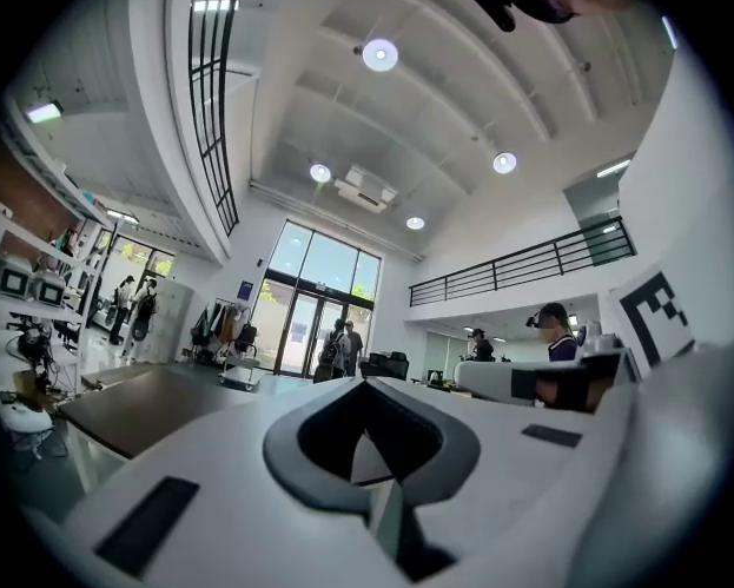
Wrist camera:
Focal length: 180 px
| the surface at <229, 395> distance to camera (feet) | 2.7 |
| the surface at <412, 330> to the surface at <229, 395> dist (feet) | 20.5 |
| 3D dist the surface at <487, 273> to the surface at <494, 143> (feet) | 11.3 |
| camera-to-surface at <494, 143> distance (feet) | 10.1 |
